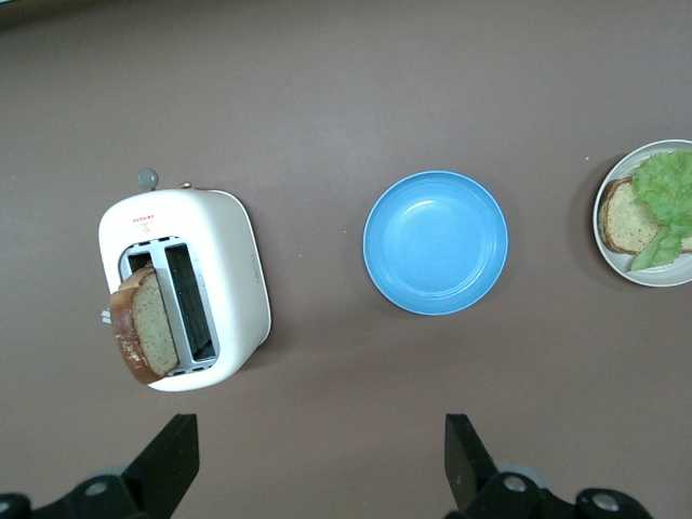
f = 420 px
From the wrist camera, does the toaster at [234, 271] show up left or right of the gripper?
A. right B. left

B

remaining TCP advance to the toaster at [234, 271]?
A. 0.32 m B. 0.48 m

A

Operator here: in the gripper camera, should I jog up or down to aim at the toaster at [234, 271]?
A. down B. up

B

